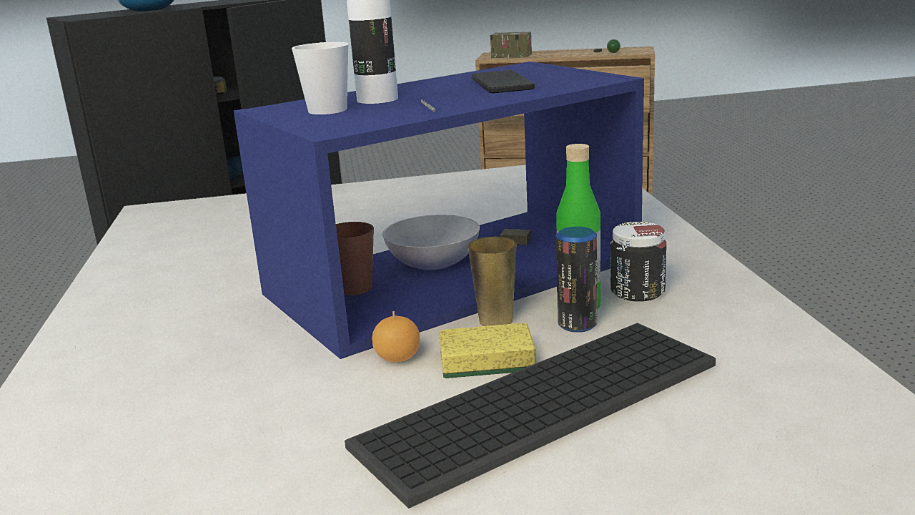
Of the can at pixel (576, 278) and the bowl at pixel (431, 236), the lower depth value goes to the can.
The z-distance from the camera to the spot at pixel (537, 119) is 1.5 meters.
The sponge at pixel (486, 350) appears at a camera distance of 1.0 meters.
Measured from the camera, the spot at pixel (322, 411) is 1.0 meters away.
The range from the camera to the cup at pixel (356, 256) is 1.2 meters.
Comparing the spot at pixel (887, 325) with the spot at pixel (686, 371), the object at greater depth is the spot at pixel (887, 325).
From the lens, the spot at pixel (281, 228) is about 1.2 meters away.
